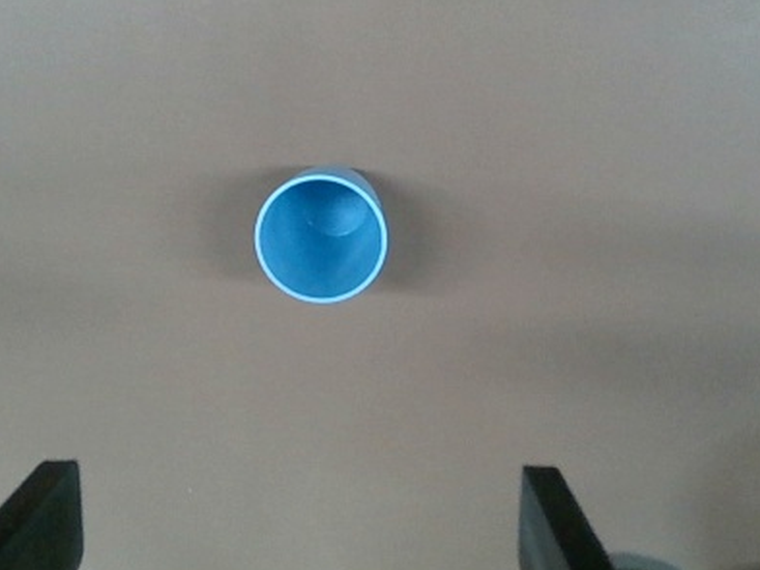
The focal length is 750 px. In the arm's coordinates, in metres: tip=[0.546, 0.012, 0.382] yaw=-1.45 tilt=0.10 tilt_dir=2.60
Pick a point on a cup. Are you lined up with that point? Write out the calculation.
Cup: pixel (320, 236)
Spot straight below the gripper: (369, 190)
Offset right in the image: about -0.036 m
Offset up in the image: about -0.032 m
Image right, in the arm's axes = (cos(yaw), sin(yaw)) = (cos(-1.45), sin(-1.45)) = (0.121, -0.993)
Image up, in the arm's axes = (-sin(yaw), cos(yaw)) = (0.993, 0.121)
Move = offset right * image right + offset up * image up = -0.036 * (0.121, -0.993) + (-0.032) * (0.993, 0.121) = (-0.036, 0.032) m
Goal = tip + move = (0.546, 0.012) + (-0.036, 0.032) = (0.510, 0.044) m
Distance to move = sqrt((-0.036)^2 + 0.032^2) = 0.048 m
Lined up (within 0.02 m)? 0.048 >= 0.02, so no
